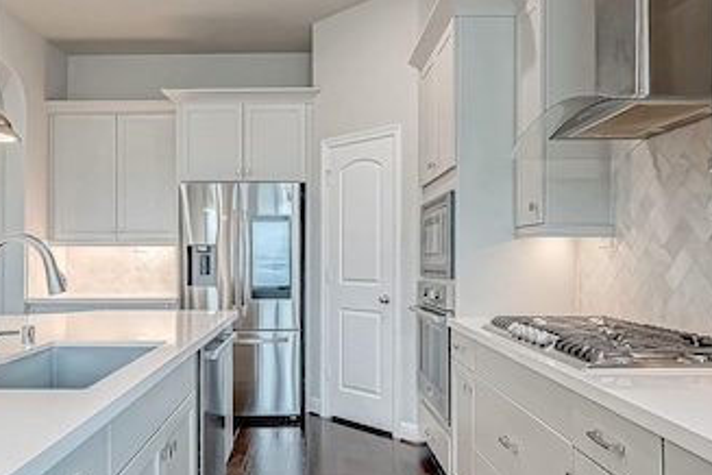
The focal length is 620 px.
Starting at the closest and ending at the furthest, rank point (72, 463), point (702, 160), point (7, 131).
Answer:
point (72, 463) < point (702, 160) < point (7, 131)

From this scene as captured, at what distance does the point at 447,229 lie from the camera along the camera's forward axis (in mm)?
3129

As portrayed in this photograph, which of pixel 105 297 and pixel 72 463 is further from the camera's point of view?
pixel 105 297

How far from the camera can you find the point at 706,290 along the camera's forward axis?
83.3 inches

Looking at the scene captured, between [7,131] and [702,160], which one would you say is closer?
[702,160]

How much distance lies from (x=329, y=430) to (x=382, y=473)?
901 mm

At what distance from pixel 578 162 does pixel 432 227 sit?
935mm

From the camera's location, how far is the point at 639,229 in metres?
2.55

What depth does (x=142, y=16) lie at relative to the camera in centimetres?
448

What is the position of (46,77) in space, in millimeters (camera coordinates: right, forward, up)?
(-2553, 4894, 1310)

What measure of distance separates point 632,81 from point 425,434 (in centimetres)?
253

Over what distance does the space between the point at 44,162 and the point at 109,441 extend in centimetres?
423

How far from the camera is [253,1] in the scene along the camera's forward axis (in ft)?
14.1

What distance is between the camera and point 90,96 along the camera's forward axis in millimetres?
5301

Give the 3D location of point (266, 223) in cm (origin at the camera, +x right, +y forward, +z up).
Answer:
(-67, 447, 10)

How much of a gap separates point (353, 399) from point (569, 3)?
2.80 meters

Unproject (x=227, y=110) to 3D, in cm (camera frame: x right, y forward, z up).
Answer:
(-100, 468, 97)

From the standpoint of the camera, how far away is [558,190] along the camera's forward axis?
9.17 feet

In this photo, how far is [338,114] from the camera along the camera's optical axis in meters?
4.54

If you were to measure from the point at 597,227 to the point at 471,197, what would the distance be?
585mm

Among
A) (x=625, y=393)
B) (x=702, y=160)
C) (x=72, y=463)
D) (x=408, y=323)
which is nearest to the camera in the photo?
(x=72, y=463)

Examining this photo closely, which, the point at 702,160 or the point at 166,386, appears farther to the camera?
the point at 702,160

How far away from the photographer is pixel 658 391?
1412 millimetres
